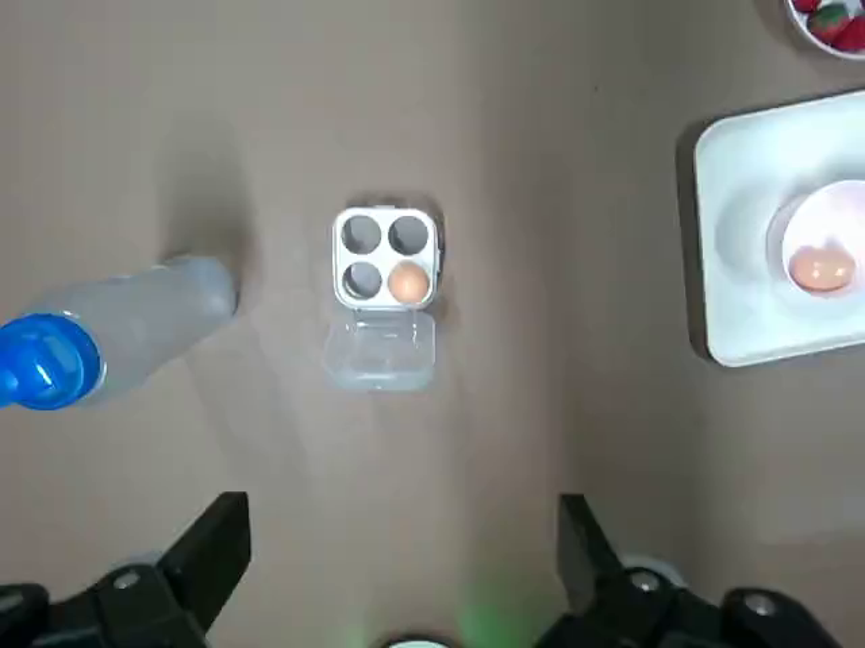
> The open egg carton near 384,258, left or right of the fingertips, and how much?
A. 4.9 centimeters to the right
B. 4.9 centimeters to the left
B.
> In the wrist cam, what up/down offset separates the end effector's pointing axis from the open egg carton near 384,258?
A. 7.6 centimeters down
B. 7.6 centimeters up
B.
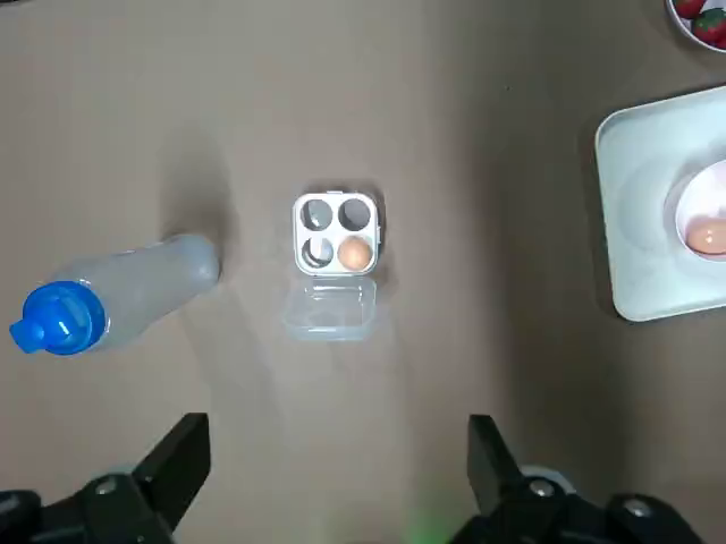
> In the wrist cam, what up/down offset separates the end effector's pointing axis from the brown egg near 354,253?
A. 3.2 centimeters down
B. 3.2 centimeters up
B.
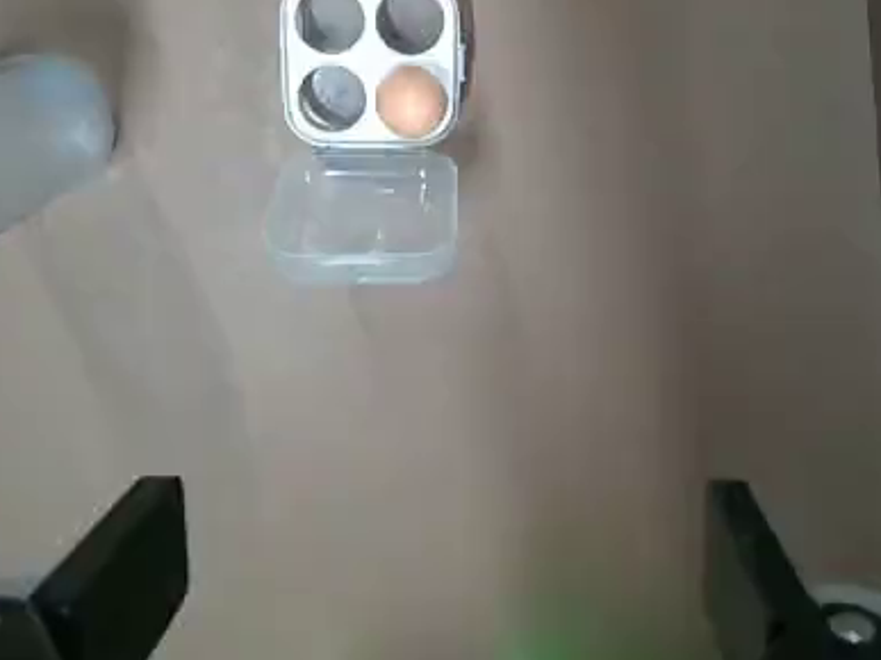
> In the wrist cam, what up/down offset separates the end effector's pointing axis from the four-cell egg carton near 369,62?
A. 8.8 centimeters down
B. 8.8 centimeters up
B.
